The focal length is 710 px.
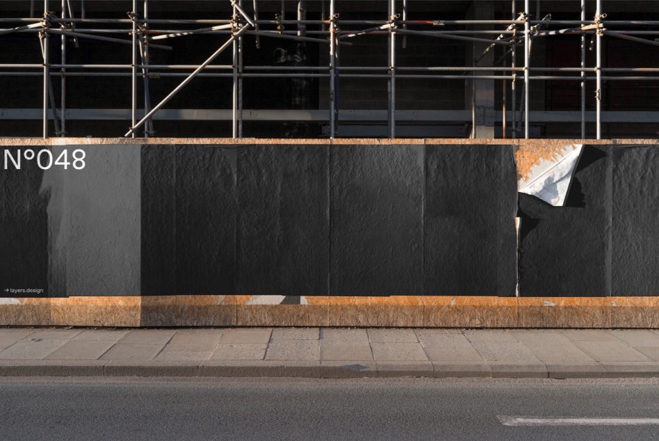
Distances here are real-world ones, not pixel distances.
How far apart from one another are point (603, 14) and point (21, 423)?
29.5 feet

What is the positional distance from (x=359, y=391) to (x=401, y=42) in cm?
895

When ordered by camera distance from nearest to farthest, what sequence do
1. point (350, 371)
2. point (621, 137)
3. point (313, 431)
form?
point (313, 431)
point (350, 371)
point (621, 137)

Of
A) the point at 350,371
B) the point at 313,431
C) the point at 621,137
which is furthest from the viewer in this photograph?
the point at 621,137

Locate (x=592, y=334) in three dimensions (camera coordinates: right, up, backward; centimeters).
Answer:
(359, -155, -968)

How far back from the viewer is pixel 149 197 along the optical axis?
1007 centimetres

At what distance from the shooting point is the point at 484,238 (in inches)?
396

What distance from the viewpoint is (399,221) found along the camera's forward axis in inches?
397

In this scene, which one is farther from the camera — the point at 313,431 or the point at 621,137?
the point at 621,137

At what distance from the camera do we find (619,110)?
14367 mm

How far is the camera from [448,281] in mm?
10039

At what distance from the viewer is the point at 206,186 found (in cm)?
1011

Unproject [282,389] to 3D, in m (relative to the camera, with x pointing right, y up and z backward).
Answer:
(-0.49, -1.78, -7.44)

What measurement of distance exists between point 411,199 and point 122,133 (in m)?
6.79

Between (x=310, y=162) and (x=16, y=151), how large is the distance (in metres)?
4.21

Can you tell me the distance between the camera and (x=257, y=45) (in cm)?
1158

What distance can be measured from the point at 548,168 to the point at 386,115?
4.11 m

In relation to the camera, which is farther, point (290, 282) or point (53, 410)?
point (290, 282)

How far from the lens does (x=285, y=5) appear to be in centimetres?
1344

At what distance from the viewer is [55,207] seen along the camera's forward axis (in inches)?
401

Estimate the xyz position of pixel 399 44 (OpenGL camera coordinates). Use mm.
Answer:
(1414, 3552, -14359)

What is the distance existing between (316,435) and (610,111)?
10.2 m

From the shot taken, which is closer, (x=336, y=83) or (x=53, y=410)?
(x=53, y=410)
